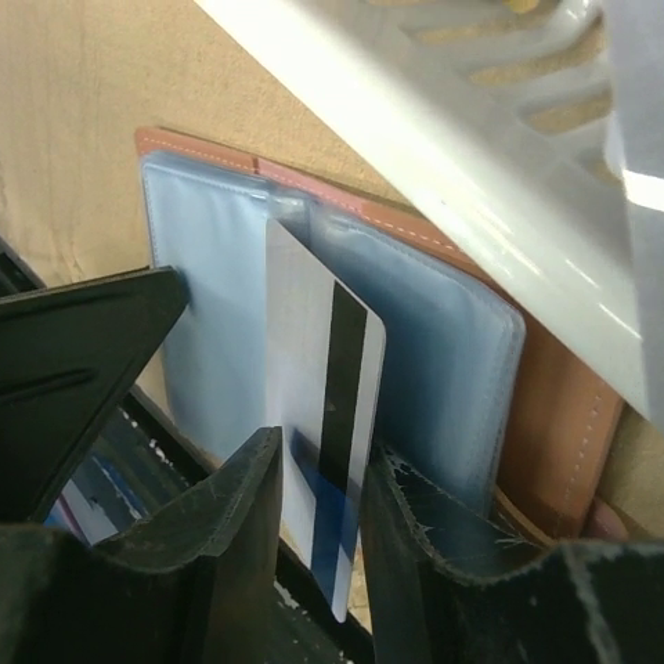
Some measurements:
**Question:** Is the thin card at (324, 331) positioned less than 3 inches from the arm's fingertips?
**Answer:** yep

